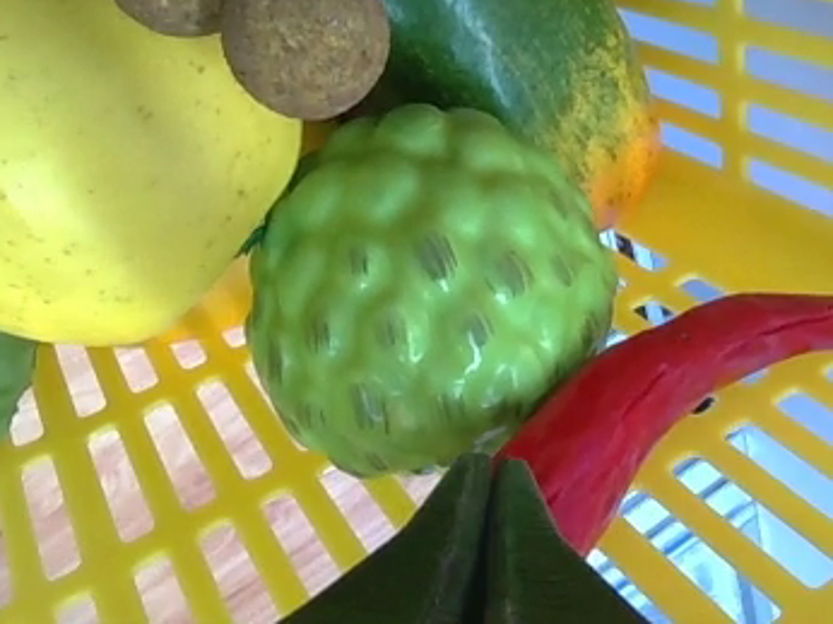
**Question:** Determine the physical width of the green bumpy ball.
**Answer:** 7.5 centimetres.

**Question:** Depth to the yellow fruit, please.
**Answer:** 13.9 centimetres.

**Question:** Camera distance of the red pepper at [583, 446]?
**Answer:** 17.2 centimetres.

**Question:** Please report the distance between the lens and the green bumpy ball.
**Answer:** 16.8 centimetres.

